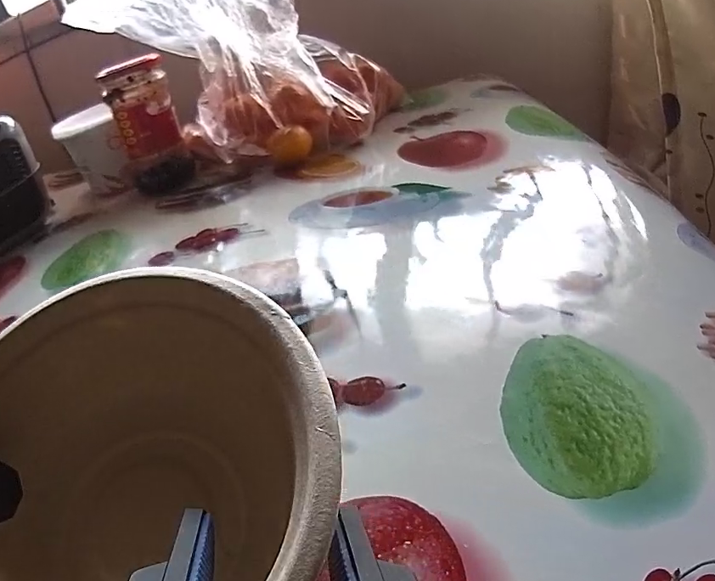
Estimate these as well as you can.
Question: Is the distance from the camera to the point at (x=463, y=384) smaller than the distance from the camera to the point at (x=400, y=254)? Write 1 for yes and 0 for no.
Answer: 1

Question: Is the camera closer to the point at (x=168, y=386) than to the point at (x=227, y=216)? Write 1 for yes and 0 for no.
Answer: 1

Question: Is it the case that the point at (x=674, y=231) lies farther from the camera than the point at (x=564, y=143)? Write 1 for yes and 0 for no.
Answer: 0

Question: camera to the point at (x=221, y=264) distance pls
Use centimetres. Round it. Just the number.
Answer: 34

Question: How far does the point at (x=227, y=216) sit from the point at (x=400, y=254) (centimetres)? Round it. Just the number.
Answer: 16

